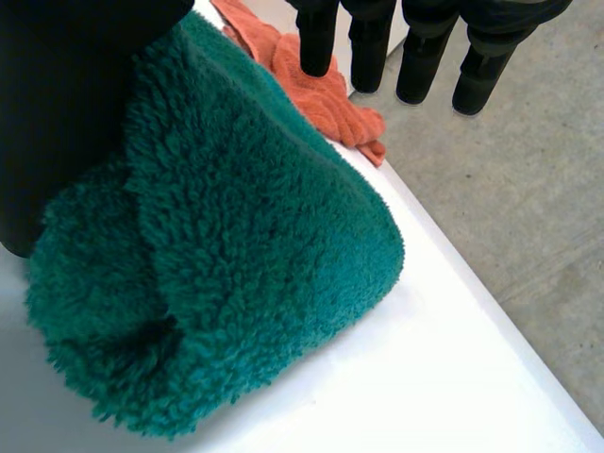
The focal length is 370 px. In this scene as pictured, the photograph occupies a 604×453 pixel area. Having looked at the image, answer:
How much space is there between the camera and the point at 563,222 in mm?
578

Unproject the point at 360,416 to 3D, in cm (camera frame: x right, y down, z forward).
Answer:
(2.6, 8.1, 15.6)

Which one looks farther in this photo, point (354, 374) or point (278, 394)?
point (354, 374)

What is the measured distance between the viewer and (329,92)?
1.634 ft

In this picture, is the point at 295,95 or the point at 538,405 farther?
the point at 295,95

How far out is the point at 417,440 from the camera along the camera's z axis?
0.565ft

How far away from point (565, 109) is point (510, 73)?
125 millimetres

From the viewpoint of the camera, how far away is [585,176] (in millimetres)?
573

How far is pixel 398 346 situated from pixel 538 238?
50.0 cm

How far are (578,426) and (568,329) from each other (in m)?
0.159

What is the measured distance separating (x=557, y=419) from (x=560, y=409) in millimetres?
76

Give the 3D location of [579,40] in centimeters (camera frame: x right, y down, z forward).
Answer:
(47.3, -30.9, 62.0)

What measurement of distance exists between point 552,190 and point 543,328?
22.1 centimetres

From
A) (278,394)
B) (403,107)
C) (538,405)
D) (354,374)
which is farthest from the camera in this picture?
(403,107)

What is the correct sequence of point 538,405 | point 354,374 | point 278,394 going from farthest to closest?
1. point 538,405
2. point 354,374
3. point 278,394

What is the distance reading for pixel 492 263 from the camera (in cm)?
63.2

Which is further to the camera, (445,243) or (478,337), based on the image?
(445,243)

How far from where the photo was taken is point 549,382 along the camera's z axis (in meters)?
0.477

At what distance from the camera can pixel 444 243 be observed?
0.616 metres

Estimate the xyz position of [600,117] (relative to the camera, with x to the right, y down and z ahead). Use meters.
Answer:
(0.473, -0.166, 0.577)

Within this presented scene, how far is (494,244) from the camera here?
25.00 inches

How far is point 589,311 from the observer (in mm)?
534

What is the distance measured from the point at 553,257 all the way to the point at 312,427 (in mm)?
593
